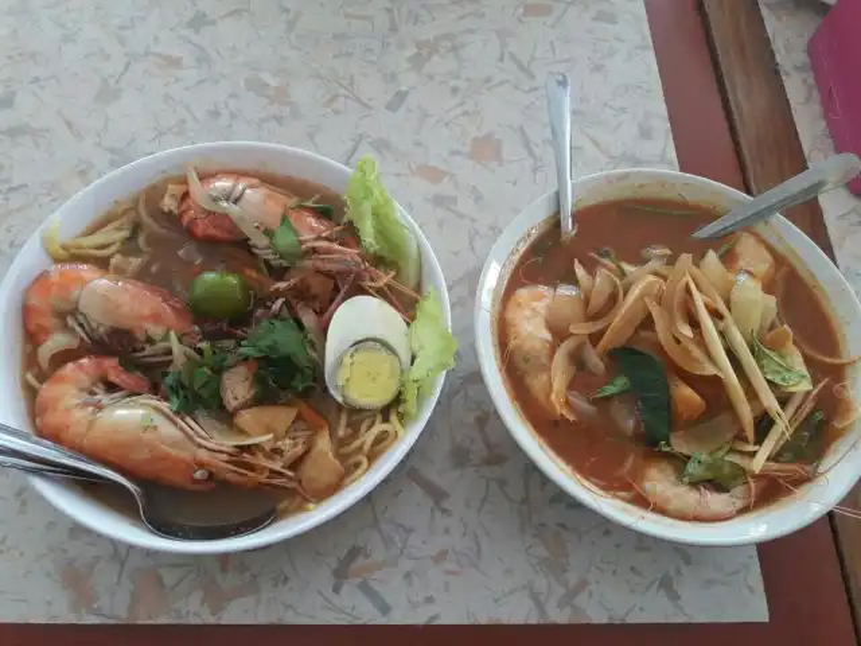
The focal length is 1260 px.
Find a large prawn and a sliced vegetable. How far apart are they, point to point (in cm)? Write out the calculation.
Large prawn: at (145, 432), depth ≈ 58.1 cm
Sliced vegetable: at (381, 222), depth ≈ 62.2 cm
Difference across the image ≈ 14.6 cm
Depth difference = 62.2 - 58.1 = 4.1 cm
Straight-line distance = sqrt(difference across the image^2 + depth difference^2) = sqrt(14.6^2 + 4.1^2) = 15.2 cm
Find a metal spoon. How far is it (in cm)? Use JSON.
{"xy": [561, 146], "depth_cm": 63.5}
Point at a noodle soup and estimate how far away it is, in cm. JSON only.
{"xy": [237, 333], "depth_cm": 61.5}
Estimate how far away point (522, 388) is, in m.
0.599
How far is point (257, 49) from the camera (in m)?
0.756
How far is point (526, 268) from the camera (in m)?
0.629
